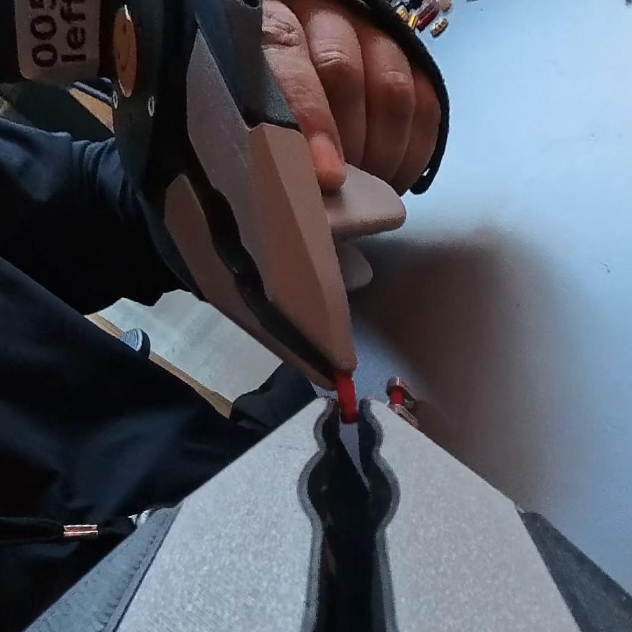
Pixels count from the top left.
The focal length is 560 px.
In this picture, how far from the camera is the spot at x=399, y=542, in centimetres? Around 8.3 centimetres.
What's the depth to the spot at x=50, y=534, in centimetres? Estimated at 25.8 centimetres.
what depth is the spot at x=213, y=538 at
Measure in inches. Roughly 3.3 inches from the viewpoint.
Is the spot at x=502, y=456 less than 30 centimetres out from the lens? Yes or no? yes
